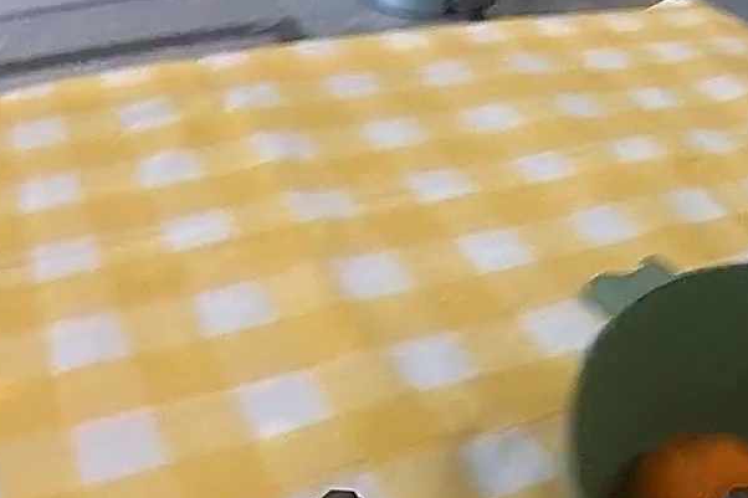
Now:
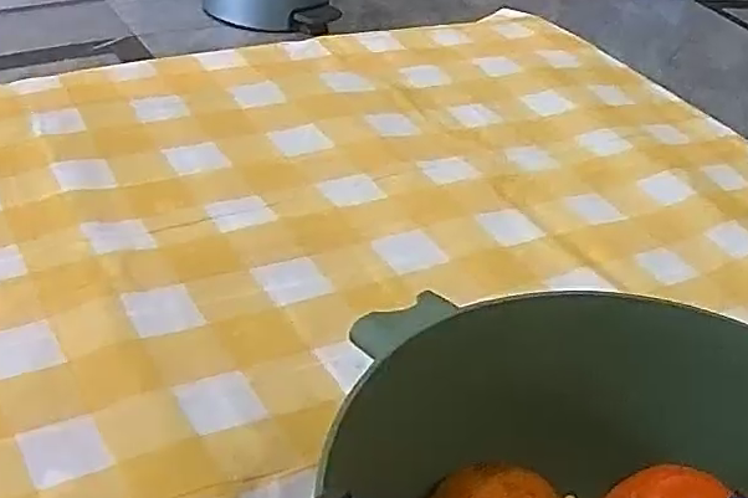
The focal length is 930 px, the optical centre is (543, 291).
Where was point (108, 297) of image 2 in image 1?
[319, 261]
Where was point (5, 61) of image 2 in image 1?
[163, 41]
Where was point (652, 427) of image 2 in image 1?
out of view
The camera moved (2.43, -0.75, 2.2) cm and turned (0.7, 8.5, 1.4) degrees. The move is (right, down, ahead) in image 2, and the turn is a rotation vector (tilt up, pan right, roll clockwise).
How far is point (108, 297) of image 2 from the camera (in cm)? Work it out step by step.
In image 1: (319, 261)
Lens distortion: too large to triangulate
Depth by eye: about 35.1 cm
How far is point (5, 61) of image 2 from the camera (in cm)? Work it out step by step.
In image 1: (163, 41)
Lens distortion: too large to triangulate
Depth by eye: about 131.1 cm
